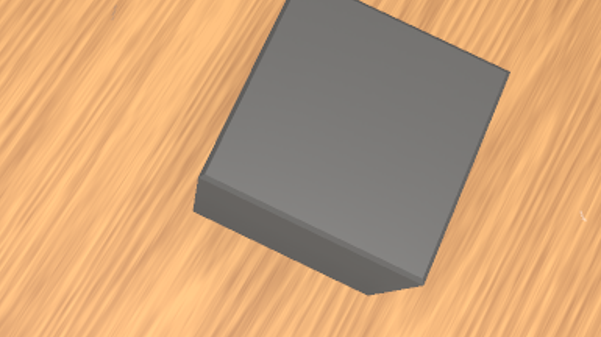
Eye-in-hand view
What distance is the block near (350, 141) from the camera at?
15.9 centimetres.

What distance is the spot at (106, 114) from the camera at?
20.0 centimetres.

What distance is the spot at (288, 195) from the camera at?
15.5 centimetres.

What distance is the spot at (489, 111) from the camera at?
16.4 centimetres.

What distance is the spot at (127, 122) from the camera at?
20.1 centimetres.

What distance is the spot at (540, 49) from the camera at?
22.2 centimetres.

